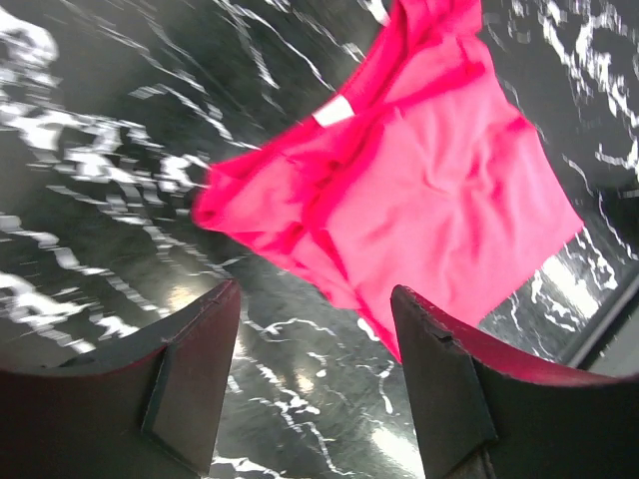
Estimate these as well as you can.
Which is closer: pixel column 261, row 78, pixel column 189, row 312?
pixel column 189, row 312
Report the depth value at pixel column 281, row 146. Report lengths in inches. Just the number.
10.8
Looking at this photo, what's the depth of pixel column 49, row 257 (inches)? Just the number.
10.1
How far away does pixel column 605, row 434 sit from the point where this was shot (inches)? Just the number.
1.8
What's the depth of pixel column 21, row 264 in this frame (inches)? Just the number.
10.0
depth from camera for pixel column 600, row 361
Report lengths in inches. Just the number.
16.0
